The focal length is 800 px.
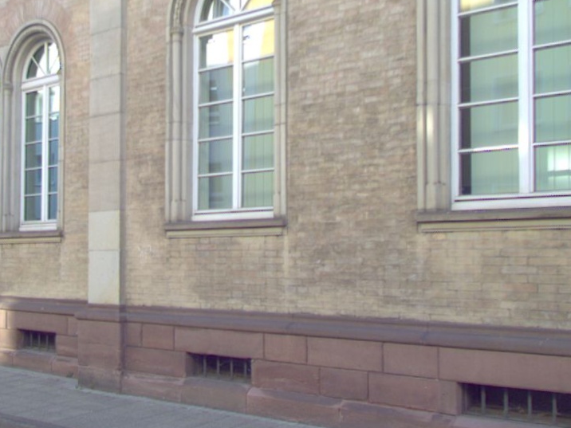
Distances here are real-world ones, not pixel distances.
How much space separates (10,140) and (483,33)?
648cm

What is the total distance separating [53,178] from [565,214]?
686 centimetres

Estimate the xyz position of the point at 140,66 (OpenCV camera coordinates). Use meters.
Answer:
(-1.60, -1.58, 8.67)

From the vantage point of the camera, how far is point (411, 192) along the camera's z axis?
6782 mm

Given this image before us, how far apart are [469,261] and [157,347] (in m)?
3.43

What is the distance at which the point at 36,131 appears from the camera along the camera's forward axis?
36.4 ft

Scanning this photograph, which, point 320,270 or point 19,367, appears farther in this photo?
point 19,367

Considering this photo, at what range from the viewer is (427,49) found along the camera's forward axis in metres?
6.76

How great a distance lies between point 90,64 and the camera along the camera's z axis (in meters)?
9.64

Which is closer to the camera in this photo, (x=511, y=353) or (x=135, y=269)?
(x=511, y=353)

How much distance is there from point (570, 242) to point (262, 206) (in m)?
3.33

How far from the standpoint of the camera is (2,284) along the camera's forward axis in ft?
34.6

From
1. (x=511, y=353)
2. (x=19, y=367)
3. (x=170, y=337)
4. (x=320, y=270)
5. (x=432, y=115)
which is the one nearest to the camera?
(x=511, y=353)

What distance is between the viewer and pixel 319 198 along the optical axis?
7.28 meters

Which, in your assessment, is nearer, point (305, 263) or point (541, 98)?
point (541, 98)

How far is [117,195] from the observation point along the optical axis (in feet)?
28.5

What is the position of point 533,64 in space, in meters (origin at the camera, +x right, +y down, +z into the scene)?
(1.86, -1.10, 6.46)

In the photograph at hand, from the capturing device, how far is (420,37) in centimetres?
679

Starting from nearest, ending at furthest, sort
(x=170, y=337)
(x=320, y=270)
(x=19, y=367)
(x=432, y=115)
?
(x=432, y=115), (x=320, y=270), (x=170, y=337), (x=19, y=367)

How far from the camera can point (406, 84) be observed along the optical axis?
22.4ft

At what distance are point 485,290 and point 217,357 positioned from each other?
2955 millimetres

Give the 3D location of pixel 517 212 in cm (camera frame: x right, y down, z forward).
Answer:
(168, -1, 622)

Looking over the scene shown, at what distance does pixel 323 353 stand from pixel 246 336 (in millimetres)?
872
